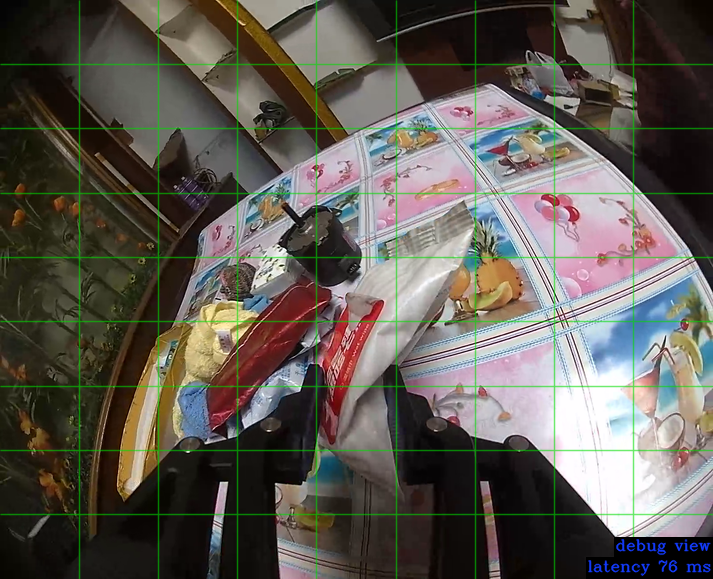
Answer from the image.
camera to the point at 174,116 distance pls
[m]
Approx. 1.158 m
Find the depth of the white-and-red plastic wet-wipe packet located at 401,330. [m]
Approx. 0.104 m
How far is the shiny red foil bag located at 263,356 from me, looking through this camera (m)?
Approx. 0.204 m
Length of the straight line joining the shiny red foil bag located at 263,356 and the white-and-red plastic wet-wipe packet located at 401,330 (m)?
Approx. 0.137 m
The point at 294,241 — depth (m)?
Approx. 0.255 m
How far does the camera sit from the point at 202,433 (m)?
Approx. 0.222 m
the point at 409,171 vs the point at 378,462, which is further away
The point at 409,171
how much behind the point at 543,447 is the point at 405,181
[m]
Approx. 0.210 m
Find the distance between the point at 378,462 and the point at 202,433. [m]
Approx. 0.218 m
